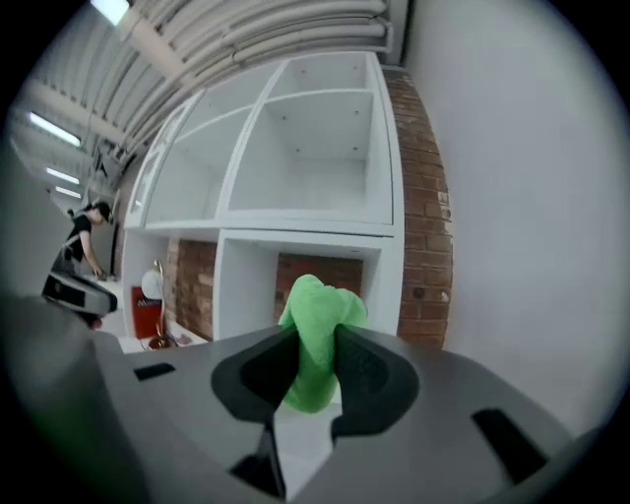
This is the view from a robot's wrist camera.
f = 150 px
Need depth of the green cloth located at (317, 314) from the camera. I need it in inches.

Approx. 3.8 inches

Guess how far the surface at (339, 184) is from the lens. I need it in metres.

Approx. 0.462 metres

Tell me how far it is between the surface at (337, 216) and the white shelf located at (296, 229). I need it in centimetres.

Approx. 6.1 centimetres

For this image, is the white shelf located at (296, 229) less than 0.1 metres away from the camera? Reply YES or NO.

NO

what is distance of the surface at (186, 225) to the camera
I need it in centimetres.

Approx. 26.2 centimetres

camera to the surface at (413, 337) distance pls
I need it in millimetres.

Approx. 423 millimetres

